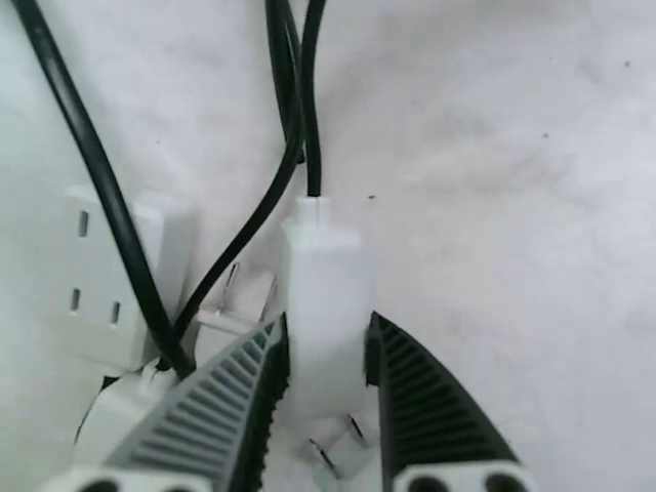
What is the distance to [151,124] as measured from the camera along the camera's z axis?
4.15 inches

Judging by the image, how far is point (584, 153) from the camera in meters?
0.104

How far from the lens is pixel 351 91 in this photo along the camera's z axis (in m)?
0.100

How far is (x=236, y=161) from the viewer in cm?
10.7

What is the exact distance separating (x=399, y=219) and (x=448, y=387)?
3.9cm

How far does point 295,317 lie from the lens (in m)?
0.112

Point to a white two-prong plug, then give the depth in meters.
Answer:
[322,272], 0.108 meters

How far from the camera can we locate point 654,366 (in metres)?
0.125

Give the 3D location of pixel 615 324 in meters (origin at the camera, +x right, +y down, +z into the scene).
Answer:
(0.077, 0.022, 0.121)

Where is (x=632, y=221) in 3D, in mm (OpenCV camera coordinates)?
(74, -4, 110)

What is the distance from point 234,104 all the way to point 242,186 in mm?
19

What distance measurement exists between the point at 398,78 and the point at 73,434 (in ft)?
0.453

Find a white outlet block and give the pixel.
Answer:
(104, 272)

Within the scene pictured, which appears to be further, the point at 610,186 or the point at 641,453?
the point at 641,453

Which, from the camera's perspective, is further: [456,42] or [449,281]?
[449,281]

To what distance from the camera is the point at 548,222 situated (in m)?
0.111

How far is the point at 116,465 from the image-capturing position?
8.6 centimetres

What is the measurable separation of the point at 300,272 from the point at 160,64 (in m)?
0.055
